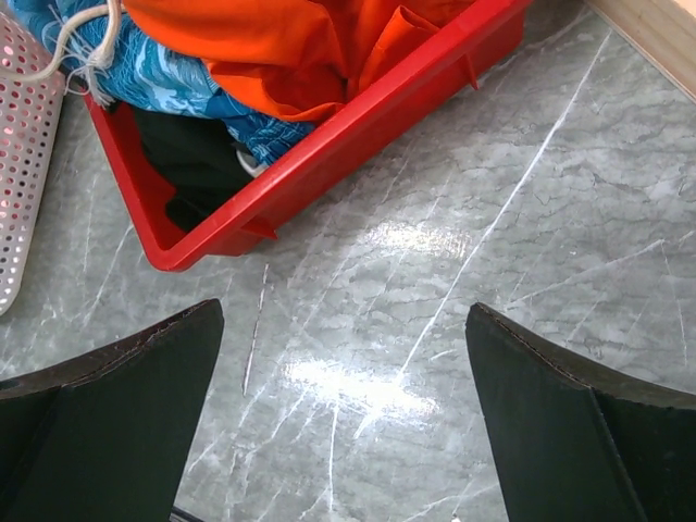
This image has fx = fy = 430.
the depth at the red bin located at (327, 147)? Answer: 24.0 cm
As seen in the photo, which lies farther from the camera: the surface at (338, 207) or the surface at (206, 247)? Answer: The surface at (338, 207)
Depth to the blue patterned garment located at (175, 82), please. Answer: 23.7 cm
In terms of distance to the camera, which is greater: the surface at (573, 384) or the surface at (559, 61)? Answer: The surface at (559, 61)
